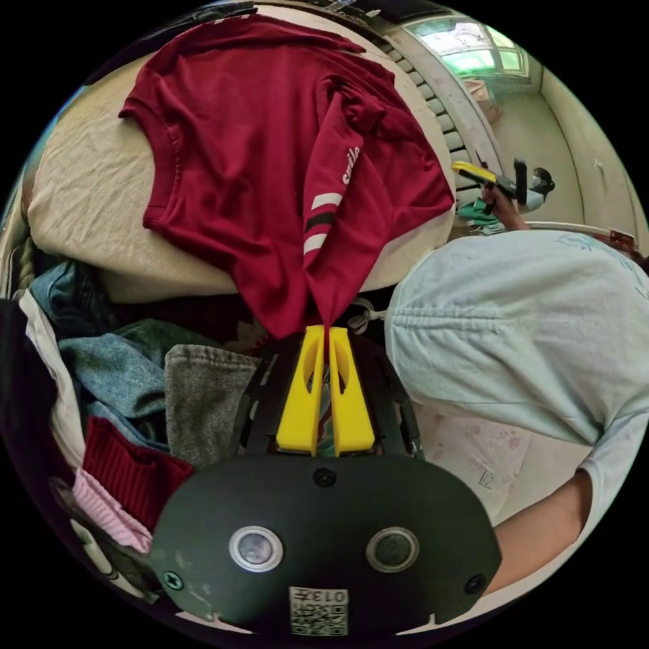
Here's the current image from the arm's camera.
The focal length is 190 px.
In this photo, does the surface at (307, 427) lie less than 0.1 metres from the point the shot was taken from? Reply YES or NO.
YES.

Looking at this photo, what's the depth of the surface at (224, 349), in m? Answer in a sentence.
It's roughly 0.220 metres from the lens.

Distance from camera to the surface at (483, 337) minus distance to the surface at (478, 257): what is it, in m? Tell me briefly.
Around -0.030 metres, I think.

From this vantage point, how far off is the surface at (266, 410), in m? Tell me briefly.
About 0.071 metres.

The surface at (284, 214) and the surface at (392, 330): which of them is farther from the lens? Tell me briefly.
the surface at (392, 330)

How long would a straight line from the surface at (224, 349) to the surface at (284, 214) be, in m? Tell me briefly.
0.173 metres

